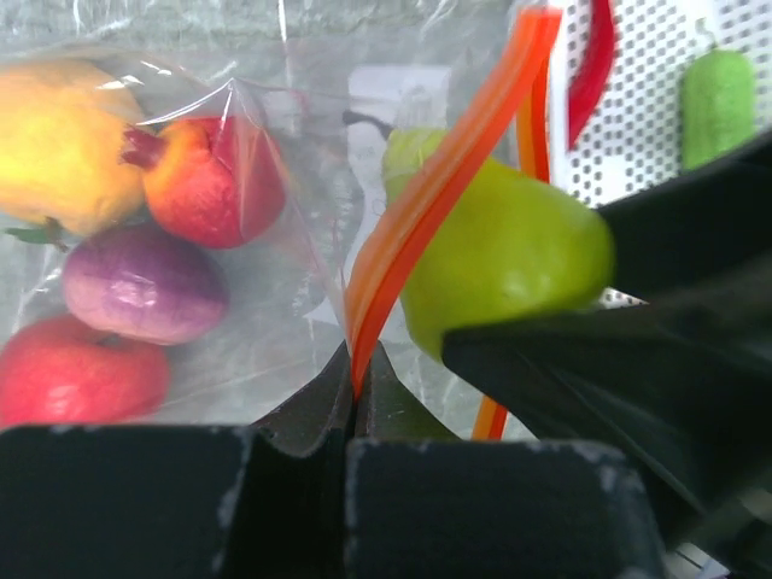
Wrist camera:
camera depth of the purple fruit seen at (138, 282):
22 cm
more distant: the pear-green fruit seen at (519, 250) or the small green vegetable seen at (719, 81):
the small green vegetable
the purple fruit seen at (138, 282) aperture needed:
5 cm
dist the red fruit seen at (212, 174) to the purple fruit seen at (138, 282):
6 cm
